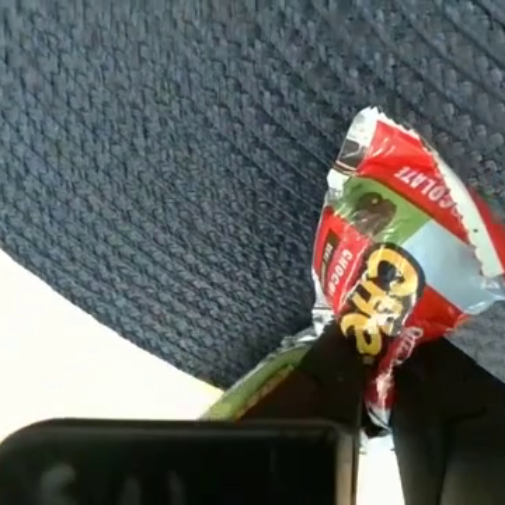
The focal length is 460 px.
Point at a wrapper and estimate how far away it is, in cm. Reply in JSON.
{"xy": [418, 258], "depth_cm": 8.1}
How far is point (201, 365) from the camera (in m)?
0.123
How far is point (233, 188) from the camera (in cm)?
9.7
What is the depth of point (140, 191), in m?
0.098
